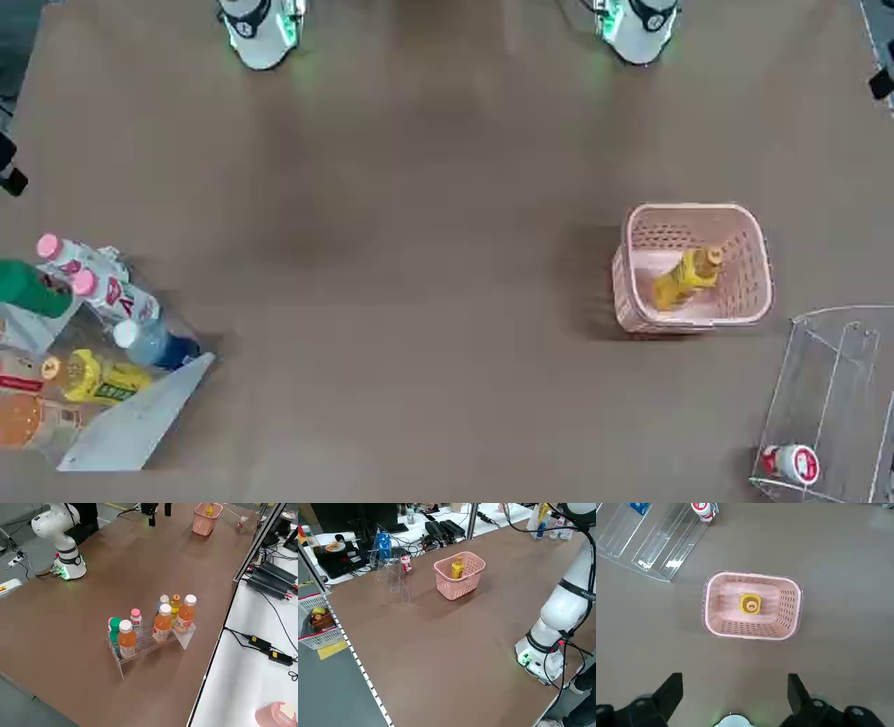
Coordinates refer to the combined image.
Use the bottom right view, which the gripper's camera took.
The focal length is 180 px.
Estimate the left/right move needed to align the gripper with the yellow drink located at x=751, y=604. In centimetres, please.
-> right by 1.6 centimetres
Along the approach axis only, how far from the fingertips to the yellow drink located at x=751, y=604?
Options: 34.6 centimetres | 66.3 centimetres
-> 34.6 centimetres
